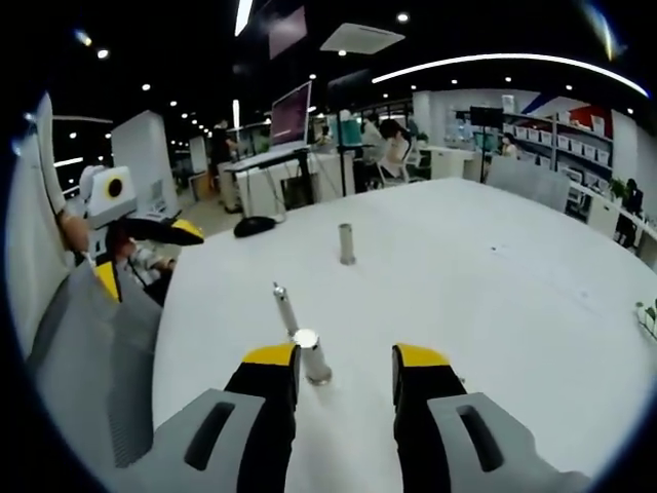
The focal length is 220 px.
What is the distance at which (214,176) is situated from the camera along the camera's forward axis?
3900 millimetres

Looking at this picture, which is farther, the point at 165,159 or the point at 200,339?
the point at 165,159

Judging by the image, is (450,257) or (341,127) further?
(341,127)

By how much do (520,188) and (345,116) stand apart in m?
1.58

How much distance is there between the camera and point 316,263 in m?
0.36

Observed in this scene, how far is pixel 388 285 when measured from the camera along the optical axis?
297mm

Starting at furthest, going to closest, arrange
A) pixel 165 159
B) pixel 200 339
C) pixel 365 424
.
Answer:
pixel 165 159 > pixel 200 339 > pixel 365 424

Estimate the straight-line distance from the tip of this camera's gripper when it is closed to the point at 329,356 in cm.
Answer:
9.2

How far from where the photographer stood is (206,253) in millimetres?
441

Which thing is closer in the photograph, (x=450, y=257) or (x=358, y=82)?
(x=450, y=257)

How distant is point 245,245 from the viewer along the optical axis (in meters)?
0.45

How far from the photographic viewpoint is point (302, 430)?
0.440ft

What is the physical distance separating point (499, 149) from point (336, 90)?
3161 mm

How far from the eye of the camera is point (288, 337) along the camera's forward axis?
22.9cm

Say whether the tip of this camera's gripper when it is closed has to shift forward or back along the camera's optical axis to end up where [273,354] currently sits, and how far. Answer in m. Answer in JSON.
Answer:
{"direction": "back", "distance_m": 0.036}

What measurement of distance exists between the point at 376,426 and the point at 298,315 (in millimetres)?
163

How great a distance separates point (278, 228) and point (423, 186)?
1.900ft

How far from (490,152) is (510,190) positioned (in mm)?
3080

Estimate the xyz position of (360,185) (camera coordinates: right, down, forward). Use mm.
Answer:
(245, -750, 2401)

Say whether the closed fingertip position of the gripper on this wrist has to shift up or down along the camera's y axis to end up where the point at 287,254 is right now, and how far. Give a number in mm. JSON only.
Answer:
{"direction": "up", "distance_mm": 56}

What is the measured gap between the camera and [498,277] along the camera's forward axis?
27.4 cm

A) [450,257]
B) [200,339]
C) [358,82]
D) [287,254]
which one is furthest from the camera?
[358,82]

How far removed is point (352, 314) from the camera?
0.836 feet

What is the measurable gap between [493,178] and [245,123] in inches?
218.76

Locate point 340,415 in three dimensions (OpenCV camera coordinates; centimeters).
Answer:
(0.1, 13.9, 14.7)

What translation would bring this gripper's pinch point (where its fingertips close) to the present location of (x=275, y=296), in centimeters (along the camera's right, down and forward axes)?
(-6.6, -1.8, 7.7)

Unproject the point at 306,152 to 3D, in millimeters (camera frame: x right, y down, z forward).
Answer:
(-103, -310, 631)
